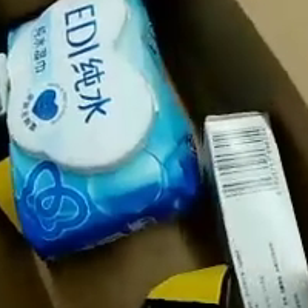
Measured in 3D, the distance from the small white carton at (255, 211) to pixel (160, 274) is 7.8 cm.
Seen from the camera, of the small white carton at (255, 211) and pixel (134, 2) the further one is pixel (134, 2).
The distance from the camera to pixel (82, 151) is 13.7 cm.
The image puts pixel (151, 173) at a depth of 14.1 cm.
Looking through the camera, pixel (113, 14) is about 16.4 cm away.
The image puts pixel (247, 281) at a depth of 11.3 cm.
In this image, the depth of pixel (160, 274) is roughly 17.4 cm.
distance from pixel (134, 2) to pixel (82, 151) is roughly 9.5 cm
